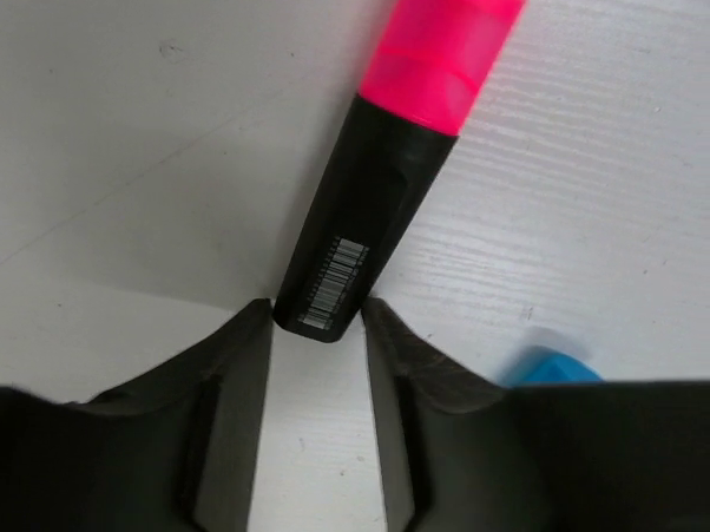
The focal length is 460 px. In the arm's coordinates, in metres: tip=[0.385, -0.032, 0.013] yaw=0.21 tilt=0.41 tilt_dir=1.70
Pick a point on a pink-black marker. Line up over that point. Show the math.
Pink-black marker: at (454, 15)
Spot straight below the gripper: (317, 305)
Error right in the picture ≈ 0.031 m
Error up in the picture ≈ 0.083 m
Picture right, in the arm's axes = (cos(yaw), sin(yaw)) = (cos(0.21), sin(0.21)) = (0.978, 0.208)
Picture up, in the arm's axes = (-sin(yaw), cos(yaw)) = (-0.208, 0.978)
Move = error right × picture right + error up × picture up = 0.031 × (0.978, 0.208) + 0.083 × (-0.208, 0.978) = (0.013, 0.088) m
Target = tip + move = (0.385, -0.032) + (0.013, 0.088) = (0.398, 0.056) m
Distance to move = √(0.013² + 0.088²) = 0.089 m
Lined up to begin with (within 0.02 m)? 0.089 ≥ 0.02, so no
